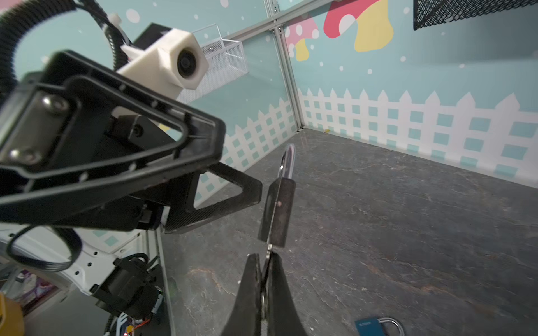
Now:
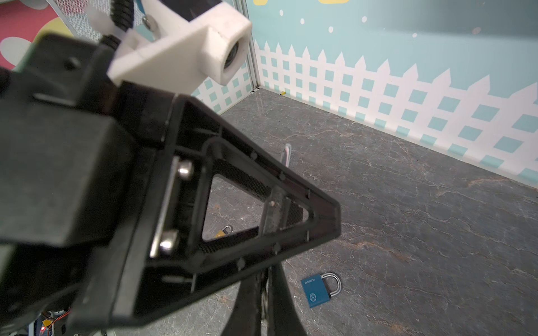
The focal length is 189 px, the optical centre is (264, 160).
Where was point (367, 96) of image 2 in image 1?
[417, 127]
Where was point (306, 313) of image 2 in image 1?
out of view
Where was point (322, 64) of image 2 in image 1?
[365, 102]
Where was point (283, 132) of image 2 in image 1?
[329, 167]
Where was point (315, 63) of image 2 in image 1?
[357, 101]
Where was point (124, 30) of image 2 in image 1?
moved
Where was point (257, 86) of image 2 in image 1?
[302, 127]
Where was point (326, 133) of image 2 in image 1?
[374, 167]
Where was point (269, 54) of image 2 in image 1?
[311, 98]
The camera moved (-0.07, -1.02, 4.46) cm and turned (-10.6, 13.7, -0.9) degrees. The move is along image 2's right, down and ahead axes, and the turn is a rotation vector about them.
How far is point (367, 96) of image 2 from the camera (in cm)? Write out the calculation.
In image 1: (417, 127)
Lens distortion: small
Corrected for the turn = (417, 127) rotated by (10.6, -13.7, 0.9) degrees = (359, 99)
Disparity in x = 359 - 367 = -8 px, too small to triangulate
Depth ~ 54.6 cm
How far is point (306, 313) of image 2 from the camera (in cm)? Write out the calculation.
In image 1: out of view, so can't triangulate
Depth ~ 30.1 cm
